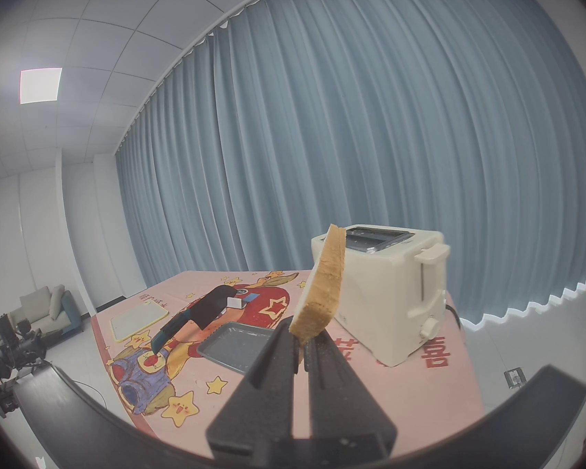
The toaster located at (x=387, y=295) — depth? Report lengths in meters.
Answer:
0.179 meters
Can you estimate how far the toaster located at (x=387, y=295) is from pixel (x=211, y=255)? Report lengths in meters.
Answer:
1.690 meters
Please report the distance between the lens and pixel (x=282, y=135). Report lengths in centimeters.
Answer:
102.9 centimeters
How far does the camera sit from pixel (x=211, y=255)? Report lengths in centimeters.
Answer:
162.1 centimeters
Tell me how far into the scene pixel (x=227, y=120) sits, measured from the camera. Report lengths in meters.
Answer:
1.160 meters
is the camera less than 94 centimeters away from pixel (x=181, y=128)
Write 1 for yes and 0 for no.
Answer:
0
